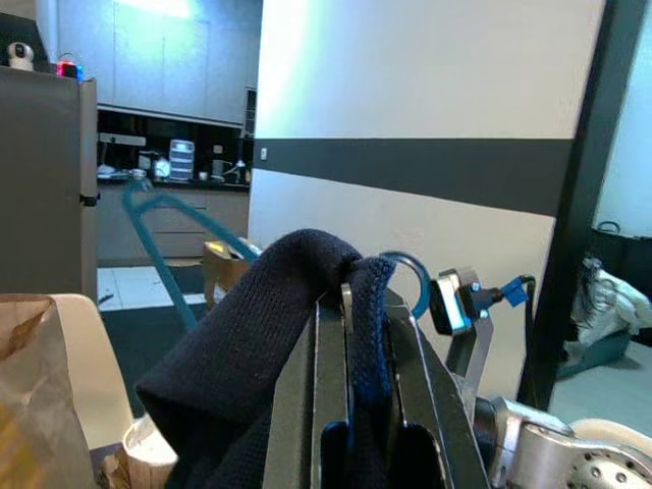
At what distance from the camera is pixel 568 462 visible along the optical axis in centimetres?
24.9

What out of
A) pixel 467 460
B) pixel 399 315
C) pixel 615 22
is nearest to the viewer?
pixel 467 460

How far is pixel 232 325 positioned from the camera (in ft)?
0.341

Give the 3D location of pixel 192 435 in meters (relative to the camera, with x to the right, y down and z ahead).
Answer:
(-0.035, 0.048, 0.104)

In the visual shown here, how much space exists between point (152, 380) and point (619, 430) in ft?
2.181

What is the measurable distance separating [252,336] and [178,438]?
3.4 centimetres

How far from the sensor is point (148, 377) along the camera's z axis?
4.17 inches

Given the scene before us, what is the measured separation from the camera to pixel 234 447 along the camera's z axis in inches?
3.14

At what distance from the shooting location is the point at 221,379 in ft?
0.326

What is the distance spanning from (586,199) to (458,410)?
962mm

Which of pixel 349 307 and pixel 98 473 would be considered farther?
pixel 98 473

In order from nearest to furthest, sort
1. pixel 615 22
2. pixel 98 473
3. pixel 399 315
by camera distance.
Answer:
1. pixel 399 315
2. pixel 98 473
3. pixel 615 22

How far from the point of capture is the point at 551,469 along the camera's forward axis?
0.249 meters

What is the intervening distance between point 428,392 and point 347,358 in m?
0.015

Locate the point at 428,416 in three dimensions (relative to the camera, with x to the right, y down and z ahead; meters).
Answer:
(0.015, 0.027, 0.065)

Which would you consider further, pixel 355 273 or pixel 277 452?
pixel 355 273

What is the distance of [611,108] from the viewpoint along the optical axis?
831 millimetres

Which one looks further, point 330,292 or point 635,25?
point 635,25

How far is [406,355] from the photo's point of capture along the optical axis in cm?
7.5

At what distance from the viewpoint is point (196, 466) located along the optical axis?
0.102m

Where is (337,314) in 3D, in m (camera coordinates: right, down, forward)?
(0.002, 0.015, 0.089)

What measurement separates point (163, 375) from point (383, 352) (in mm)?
60
